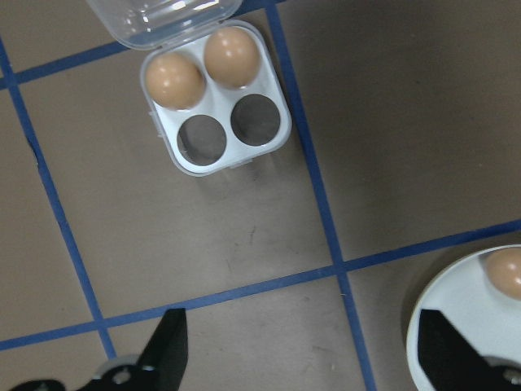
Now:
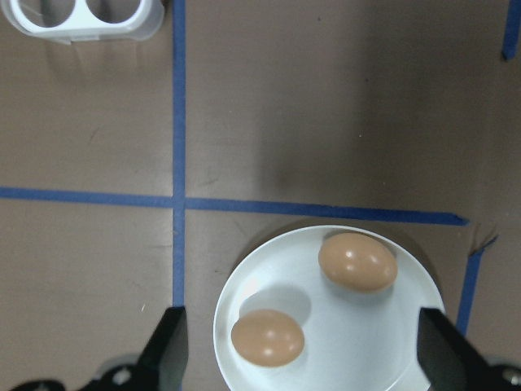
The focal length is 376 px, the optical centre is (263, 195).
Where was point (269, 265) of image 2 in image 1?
[436, 298]
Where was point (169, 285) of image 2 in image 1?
[350, 340]
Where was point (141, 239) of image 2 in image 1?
[315, 309]
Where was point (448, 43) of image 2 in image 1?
out of view
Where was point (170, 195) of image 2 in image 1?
[331, 264]
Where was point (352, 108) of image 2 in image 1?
[467, 144]
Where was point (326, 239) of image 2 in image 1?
[483, 260]
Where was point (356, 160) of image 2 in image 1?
[483, 186]
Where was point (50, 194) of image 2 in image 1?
[228, 294]
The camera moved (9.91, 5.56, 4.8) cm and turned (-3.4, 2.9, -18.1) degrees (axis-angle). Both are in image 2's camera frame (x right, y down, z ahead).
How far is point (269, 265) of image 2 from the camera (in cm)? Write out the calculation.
In image 1: (436, 298)
Lens distortion: small
With the camera's turn undone = (436, 298) rotated by (3.4, -2.9, 18.1) degrees = (376, 317)
Disparity in x = 376 - 269 = 107 px
Pixels from centre = 376 - 263 = 113 px
Depth = (focal length * move right - pixels from centre * move ahead) / disparity = (376 * 9.91 - 113 * 4.8) / 107 = (3726.16 - 542.4) / 107 = 3183.76 / 107 = 29.8 cm
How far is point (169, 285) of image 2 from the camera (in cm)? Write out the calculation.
In image 1: (350, 340)
Lens distortion: small
With the camera's turn undone = (350, 340) rotated by (3.4, -2.9, 18.1) degrees = (285, 330)
Disparity in x = 285 - 169 = 116 px
Pixels from centre = 285 - 263 = 22 px
Depth = (focal length * move right - pixels from centre * move ahead) / disparity = (376 * 9.91 - 22 * 4.8) / 116 = (3726.16 - 105.6) / 116 = 3620.56 / 116 = 31.2 cm
